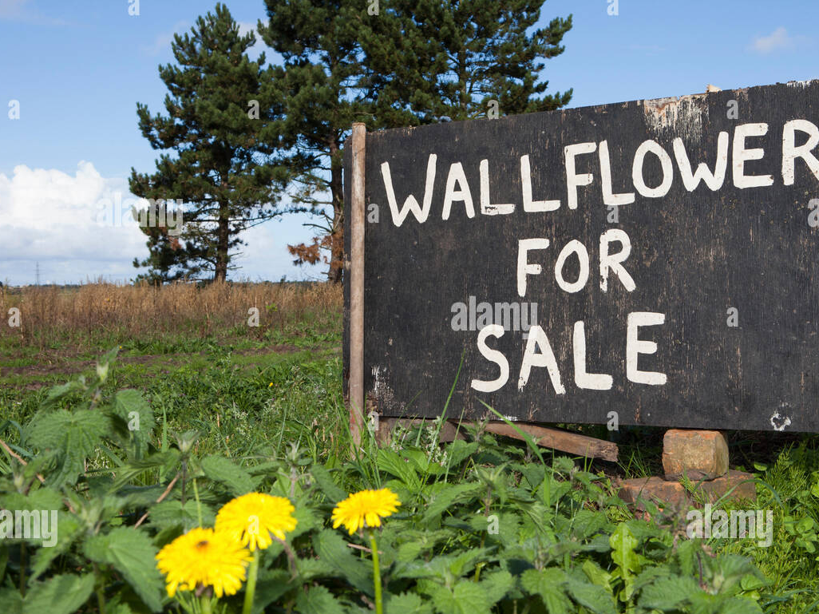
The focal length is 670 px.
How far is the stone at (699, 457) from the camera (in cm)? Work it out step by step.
Edge pixels: (662, 457), (729, 457)
Actual size: about 29.5 cm
Size in the image = 729 - 662 = 67 px
Distance from the camera = focal length * actual size / size in the image = 670 * 29.5 / 67 = 295.0 cm
